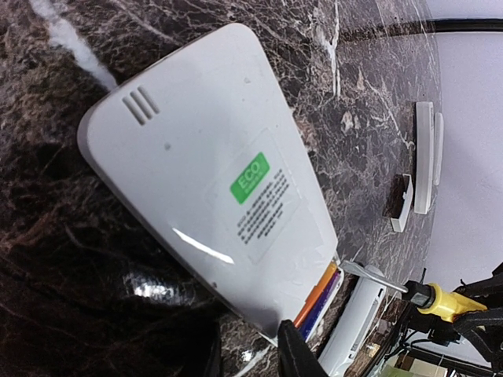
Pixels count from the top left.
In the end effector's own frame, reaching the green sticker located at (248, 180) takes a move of 0.1 in left, 2.4 in up and 0.2 in forward.
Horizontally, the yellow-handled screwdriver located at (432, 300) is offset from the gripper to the right.
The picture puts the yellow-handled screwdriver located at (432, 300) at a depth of 4.7 in.
